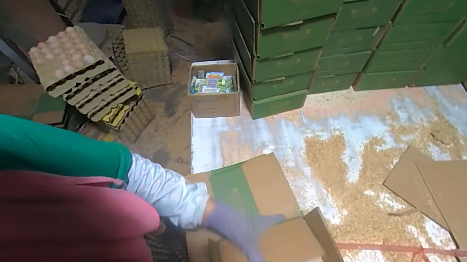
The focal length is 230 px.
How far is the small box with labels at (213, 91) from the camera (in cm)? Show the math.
Endpoints: (213, 60), (213, 117)
Real span ≈ 20.0 cm
Span in pixels = 117 - 60 = 57 px
Depth = focal length · real span / span in pixels = 230 · 20.0 / 57 = 80.7 cm
